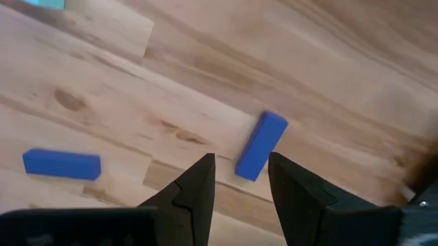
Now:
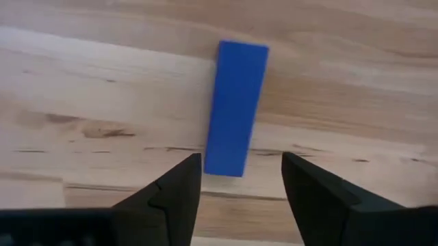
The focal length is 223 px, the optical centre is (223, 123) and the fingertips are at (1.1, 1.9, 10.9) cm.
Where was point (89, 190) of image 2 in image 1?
[163, 167]
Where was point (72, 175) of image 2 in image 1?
[159, 155]
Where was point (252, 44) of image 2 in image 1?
[280, 117]
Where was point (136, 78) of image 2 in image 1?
[216, 116]
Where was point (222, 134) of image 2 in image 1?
[252, 156]
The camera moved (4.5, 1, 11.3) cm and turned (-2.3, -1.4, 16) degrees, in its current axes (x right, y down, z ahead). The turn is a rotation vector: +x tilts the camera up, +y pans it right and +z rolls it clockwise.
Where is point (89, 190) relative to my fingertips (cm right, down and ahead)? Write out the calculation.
Match in image 1: (163, 167)
Lens distortion: small
Without the rotation = (163, 167) rotated by (2.3, 1.4, -16) degrees = (182, 171)
Parallax in x = 182 − 89 = 93 px
Pixels from centre = 182 − 223 = -41 px
Depth = (focal length × move right − pixels from centre × move ahead) ÷ parallax = (223 × 4.5 − (-41) × 11.3) ÷ 93 = (1003.5 − (-463.3)) ÷ 93 = 1466.8 ÷ 93 = 15.8 cm
Right of the camera ≈ -9.7 cm
Down from the camera ≈ 4.8 cm
Offset = (right, down, depth) − fingertips = (-9.7, 4.8, 15.8) − (1.1, 1.9, 10.9) = (-10.8, 2.9, 4.9) cm
Would closing now pinch that exact spot? no
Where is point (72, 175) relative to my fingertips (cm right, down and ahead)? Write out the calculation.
Match in image 1: (159, 155)
Lens distortion: small
Without the rotation = (159, 155) rotated by (2.3, 1.4, -16) degrees = (175, 161)
Parallax in x = 175 − 72 = 103 px
Pixels from centre = 175 − 223 = -48 px
Depth = (focal length × move right − pixels from centre × move ahead) ÷ parallax = (223 × 4.5 − (-48) × 11.3) ÷ 103 = (1003.5 − (-542.4)) ÷ 103 = 1545.9 ÷ 103 = 15.0 cm
Right of the camera = (x − centre x) × depth ÷ focal length = (72 − 223) × 15.0 ÷ 223 = -10.2 cm
Down from the camera = (y − centre y) × depth ÷ focal length = (175 − 123) × 15.0 ÷ 223 = 3.5 cm
Offset = (right, down, depth) − fingertips = (-10.2, 3.5, 15.0) − (1.1, 1.9, 10.9) = (-11.3, 1.6, 4.1) cm
Would closing now pinch that exact spot? no
